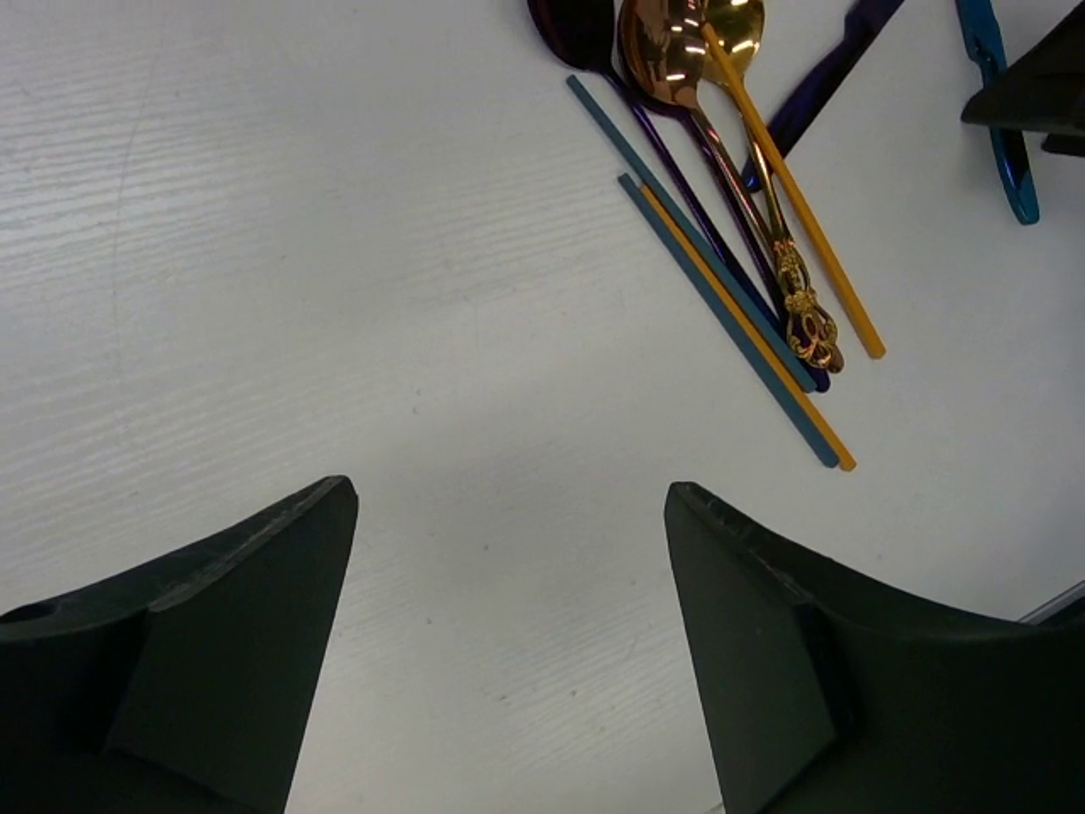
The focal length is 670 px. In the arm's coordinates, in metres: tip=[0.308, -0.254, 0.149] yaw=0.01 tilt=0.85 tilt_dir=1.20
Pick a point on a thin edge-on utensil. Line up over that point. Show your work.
Thin edge-on utensil: at (853, 306)
Going straight down, the gripper lands at: (401, 428)
Error right in the image ≈ 0.226 m
Error up in the image ≈ 0.053 m
Image right, in the arm's axes = (cos(yaw), sin(yaw)) = (cos(0.01), sin(0.01)) = (1.000, 0.010)
Image up, in the arm's axes = (-sin(yaw), cos(yaw)) = (-0.010, 1.000)
Move = error right × image right + error up × image up = 0.226 × (1.000, 0.010) + 0.053 × (-0.010, 1.000) = (0.225, 0.055) m
Goal = tip + move = (0.308, -0.254) + (0.225, 0.055) = (0.533, -0.199) m
Distance to move = √(0.225² + 0.055²) = 0.232 m
Lined up to begin with (within 0.02 m)? 0.232 ≥ 0.02, so no
